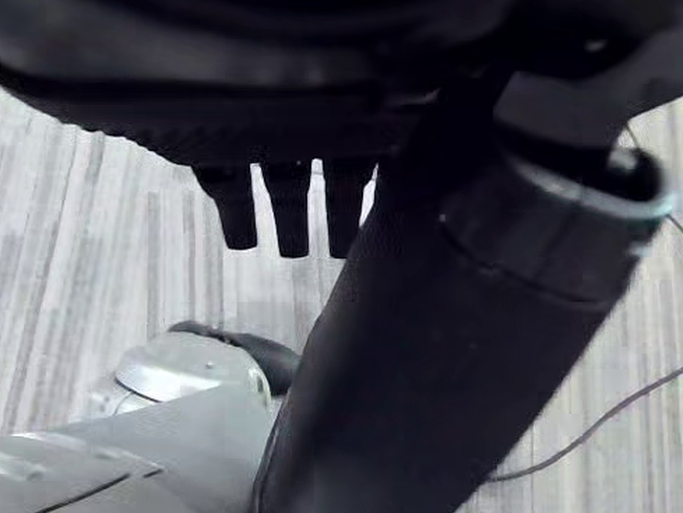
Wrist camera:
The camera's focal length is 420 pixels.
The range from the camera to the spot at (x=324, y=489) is 8 centimetres.
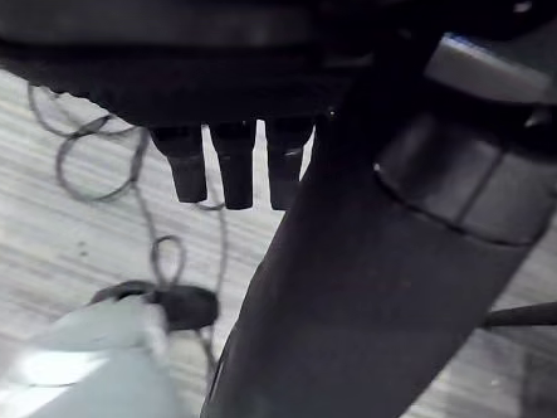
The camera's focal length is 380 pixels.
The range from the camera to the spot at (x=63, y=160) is 67 centimetres.
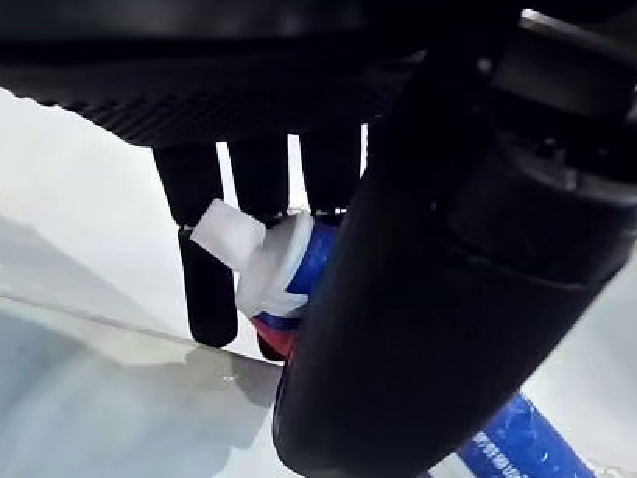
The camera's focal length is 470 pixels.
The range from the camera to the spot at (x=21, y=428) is 13 centimetres.
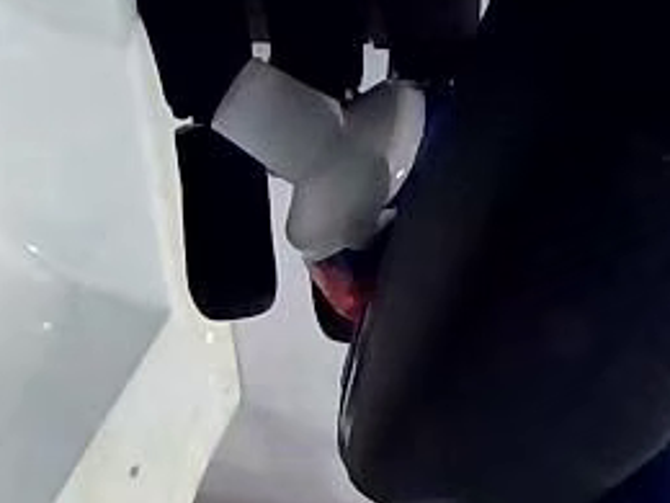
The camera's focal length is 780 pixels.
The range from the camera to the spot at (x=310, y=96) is 12 centimetres.
